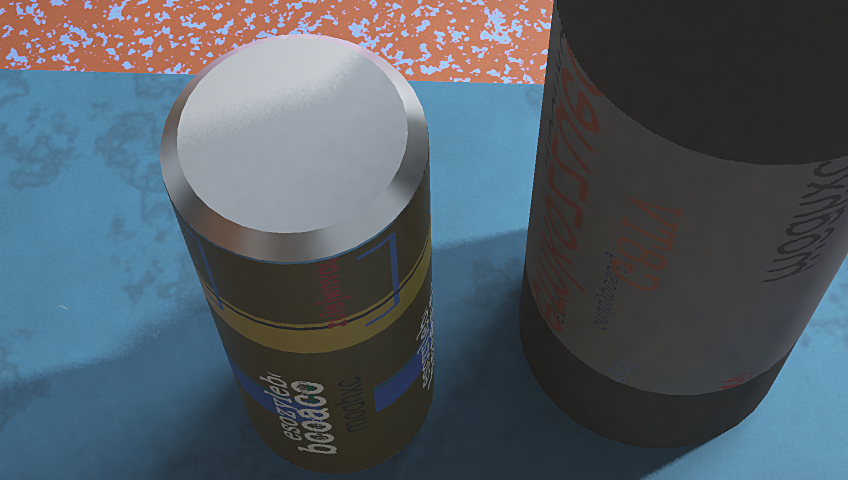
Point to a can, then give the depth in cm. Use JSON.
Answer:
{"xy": [311, 242], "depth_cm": 25.2}

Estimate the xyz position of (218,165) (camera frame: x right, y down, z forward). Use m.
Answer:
(-0.039, -0.014, 0.258)

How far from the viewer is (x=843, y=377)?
37.9 cm

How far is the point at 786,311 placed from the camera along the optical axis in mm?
301

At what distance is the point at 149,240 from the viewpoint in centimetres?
40.3

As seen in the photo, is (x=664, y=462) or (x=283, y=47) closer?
(x=283, y=47)

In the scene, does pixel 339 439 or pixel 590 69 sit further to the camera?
pixel 339 439

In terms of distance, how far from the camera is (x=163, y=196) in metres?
0.410

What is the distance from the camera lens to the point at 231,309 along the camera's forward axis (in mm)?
282

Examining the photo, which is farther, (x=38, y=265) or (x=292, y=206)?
(x=38, y=265)

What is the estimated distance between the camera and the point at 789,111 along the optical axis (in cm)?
22.3

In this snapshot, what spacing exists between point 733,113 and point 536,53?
0.212 metres

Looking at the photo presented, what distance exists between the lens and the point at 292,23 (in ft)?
1.445

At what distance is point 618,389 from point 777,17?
0.154 meters

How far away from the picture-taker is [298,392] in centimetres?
31.1

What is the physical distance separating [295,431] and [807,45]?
177 millimetres

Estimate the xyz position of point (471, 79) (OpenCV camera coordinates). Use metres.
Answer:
(0.015, -0.051, 0.429)
